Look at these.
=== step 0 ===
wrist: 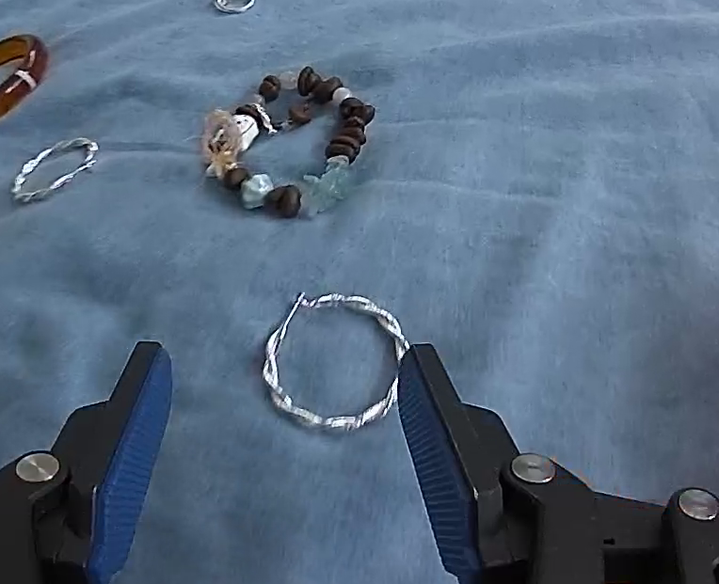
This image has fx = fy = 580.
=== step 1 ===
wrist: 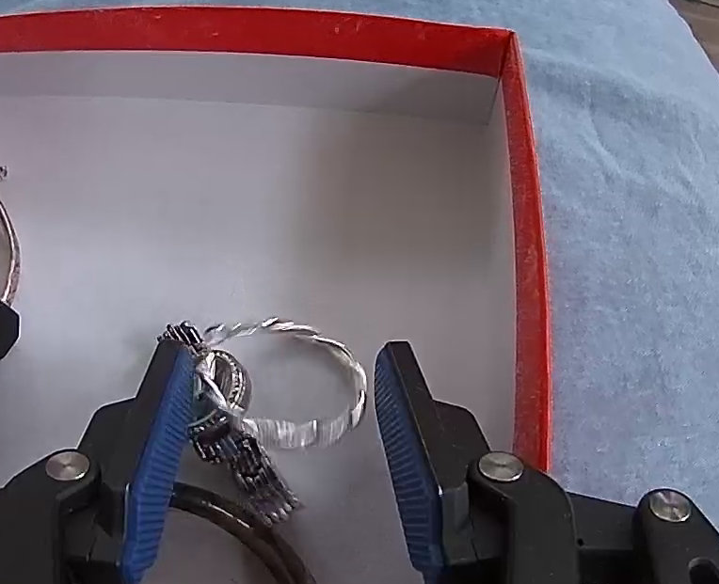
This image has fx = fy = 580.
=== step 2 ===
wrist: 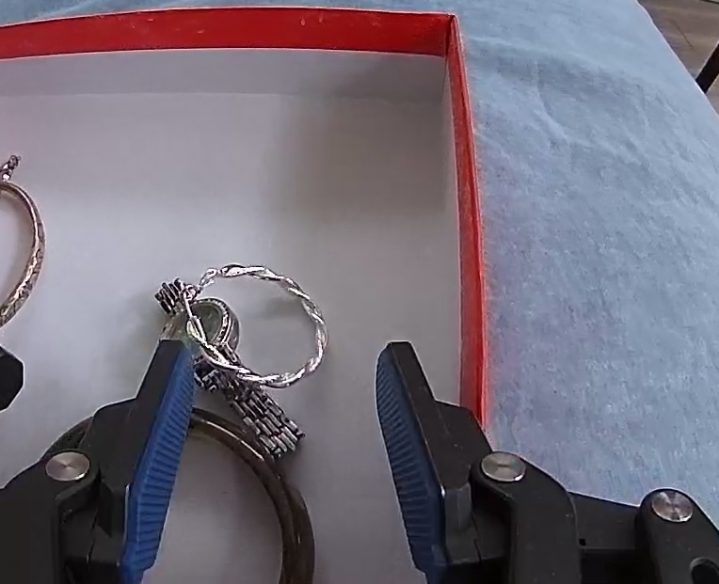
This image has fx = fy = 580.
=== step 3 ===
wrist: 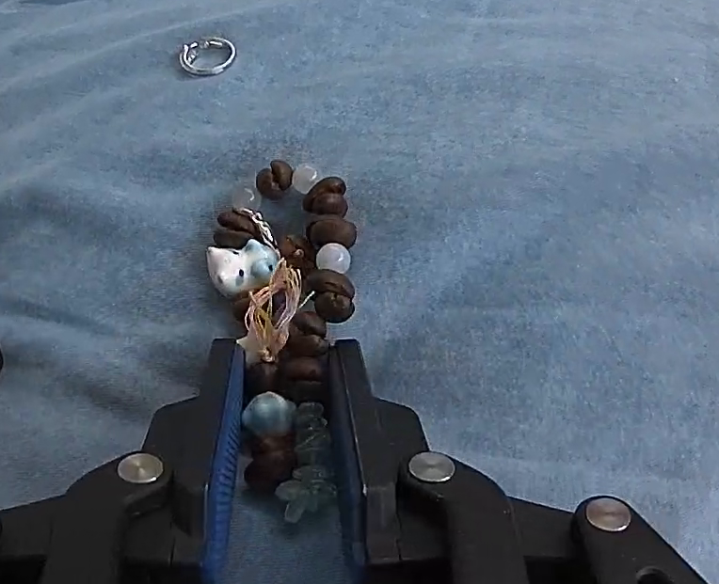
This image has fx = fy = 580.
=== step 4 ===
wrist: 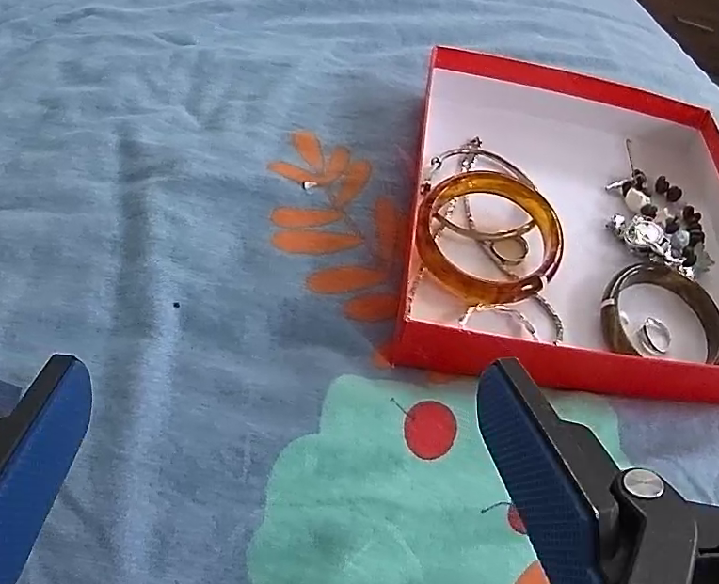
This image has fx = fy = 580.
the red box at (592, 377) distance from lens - 9 in.
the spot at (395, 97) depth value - 14 in.
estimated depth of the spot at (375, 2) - 17 in.
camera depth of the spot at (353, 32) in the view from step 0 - 9 in.
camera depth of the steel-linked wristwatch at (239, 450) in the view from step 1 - 5 in.
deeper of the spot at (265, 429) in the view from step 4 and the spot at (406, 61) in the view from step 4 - The spot at (406, 61) in the view from step 4.
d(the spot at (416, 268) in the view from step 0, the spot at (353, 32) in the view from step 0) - 5 in.
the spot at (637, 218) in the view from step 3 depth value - 5 in.
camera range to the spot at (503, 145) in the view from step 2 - 8 in.
